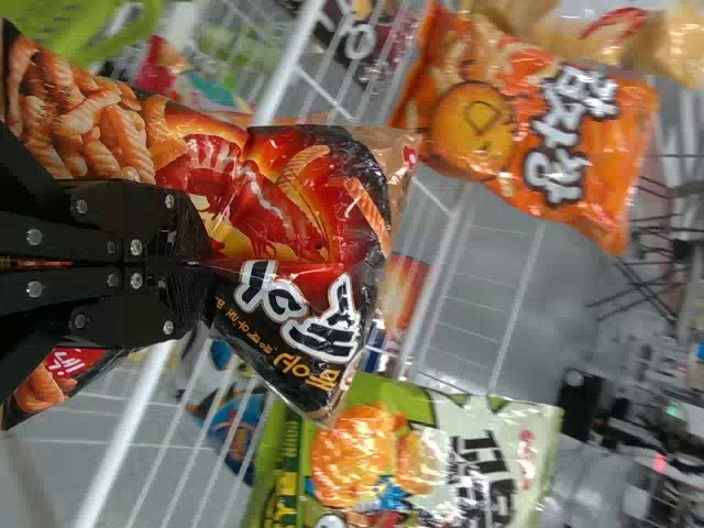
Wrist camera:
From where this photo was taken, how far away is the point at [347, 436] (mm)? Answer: 309
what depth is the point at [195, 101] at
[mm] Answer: 477
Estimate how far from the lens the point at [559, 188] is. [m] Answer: 0.348
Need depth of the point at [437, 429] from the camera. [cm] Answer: 32.8
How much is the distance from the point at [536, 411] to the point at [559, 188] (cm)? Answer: 18.5
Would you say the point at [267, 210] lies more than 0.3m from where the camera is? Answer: no
